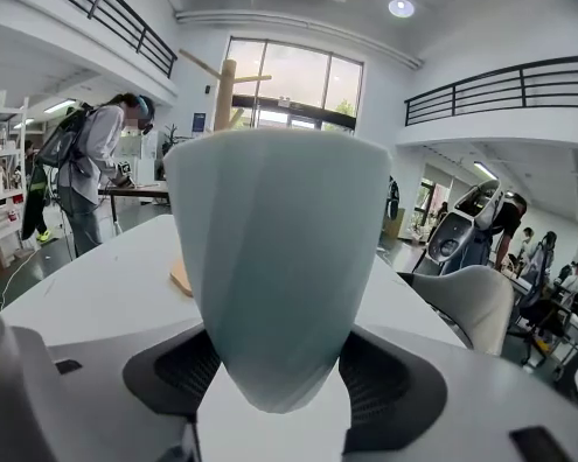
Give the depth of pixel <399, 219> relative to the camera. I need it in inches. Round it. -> About 174 inches from the camera.
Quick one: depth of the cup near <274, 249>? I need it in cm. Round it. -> That's 4 centimetres.
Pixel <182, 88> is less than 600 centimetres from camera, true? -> Yep
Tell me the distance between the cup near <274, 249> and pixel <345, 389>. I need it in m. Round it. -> Estimated: 0.19 metres.
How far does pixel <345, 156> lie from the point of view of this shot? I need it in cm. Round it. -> Its depth is about 4 centimetres.
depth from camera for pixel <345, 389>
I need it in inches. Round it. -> 5 inches, roughly.
